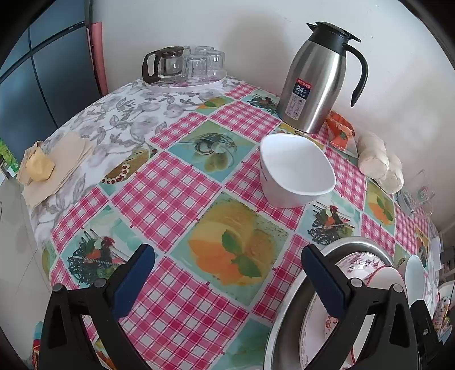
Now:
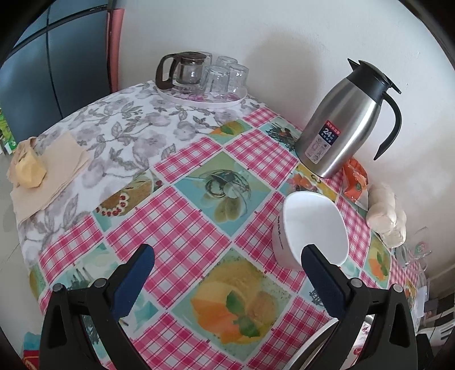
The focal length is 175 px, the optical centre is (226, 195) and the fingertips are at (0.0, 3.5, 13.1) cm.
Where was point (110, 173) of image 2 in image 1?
[112, 152]
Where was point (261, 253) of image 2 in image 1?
[251, 194]
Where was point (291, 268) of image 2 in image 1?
[284, 207]
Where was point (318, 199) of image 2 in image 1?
[296, 140]
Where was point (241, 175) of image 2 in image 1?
[226, 136]
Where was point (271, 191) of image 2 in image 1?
[256, 145]
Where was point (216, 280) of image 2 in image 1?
[210, 220]
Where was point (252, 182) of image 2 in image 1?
[236, 140]
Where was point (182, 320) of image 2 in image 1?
[181, 262]
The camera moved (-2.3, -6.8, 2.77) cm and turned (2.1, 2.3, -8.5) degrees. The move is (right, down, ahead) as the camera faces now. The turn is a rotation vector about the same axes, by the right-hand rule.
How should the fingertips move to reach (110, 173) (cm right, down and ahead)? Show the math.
Match in image 1: (112, 152)
Lens distortion: too large to triangulate
Depth by eye ≈ 24.2 cm
Right of the camera ≈ -19.2 cm
Down from the camera ≈ -3.7 cm
From the fingertips = (right, down, depth) − fingertips = (-19.2, -3.7, 24.2) − (0.0, 3.5, 13.1) = (-19.2, -7.2, 11.1) cm
Between the fingers? no
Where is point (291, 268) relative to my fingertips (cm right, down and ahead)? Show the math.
Match in image 1: (284, 207)
Lens distortion: too large to triangulate
Depth by eye ≈ 21.2 cm
Right of the camera ≈ 8.9 cm
Down from the camera ≈ 9.9 cm
From the fingertips = (right, down, depth) − fingertips = (8.9, 9.9, 21.2) − (0.0, 3.5, 13.1) = (8.9, 6.4, 8.1) cm
Between the fingers? no
